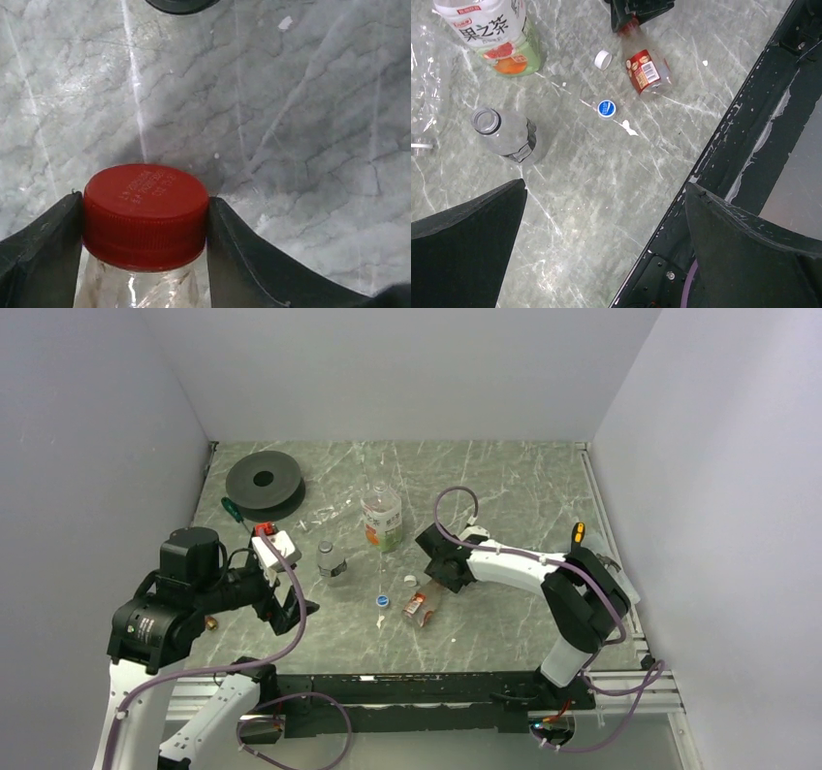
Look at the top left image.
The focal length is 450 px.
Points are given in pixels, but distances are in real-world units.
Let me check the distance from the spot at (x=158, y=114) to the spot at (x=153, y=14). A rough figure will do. 3 centimetres.
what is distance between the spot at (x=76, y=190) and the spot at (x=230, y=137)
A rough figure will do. 6 centimetres.
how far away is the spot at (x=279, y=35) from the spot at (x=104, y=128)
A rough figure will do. 7 centimetres.
